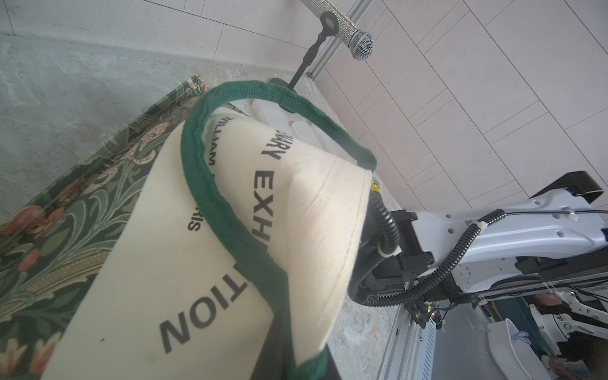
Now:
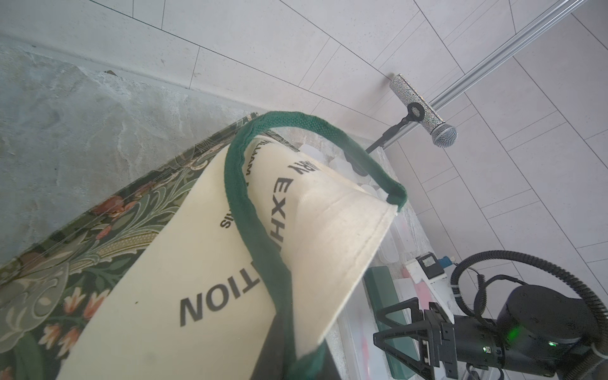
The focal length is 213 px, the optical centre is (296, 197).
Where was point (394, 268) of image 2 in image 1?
hidden
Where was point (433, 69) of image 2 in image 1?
out of view
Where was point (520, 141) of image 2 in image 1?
[433, 40]
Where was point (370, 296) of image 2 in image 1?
hidden
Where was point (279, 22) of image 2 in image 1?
out of view
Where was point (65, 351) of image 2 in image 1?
out of view
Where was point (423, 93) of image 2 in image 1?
[339, 3]
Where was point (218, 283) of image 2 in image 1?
moved
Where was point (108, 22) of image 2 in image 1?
out of view
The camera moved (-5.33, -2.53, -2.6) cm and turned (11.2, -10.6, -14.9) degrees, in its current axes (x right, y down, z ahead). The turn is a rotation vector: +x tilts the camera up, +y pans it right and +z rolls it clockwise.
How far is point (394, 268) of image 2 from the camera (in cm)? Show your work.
Same point in image 1: hidden, so can't triangulate
Estimated depth ≈ 54.6 cm
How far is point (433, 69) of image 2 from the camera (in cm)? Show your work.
Same point in image 1: out of view, so can't triangulate
Estimated depth ≈ 62.3 cm
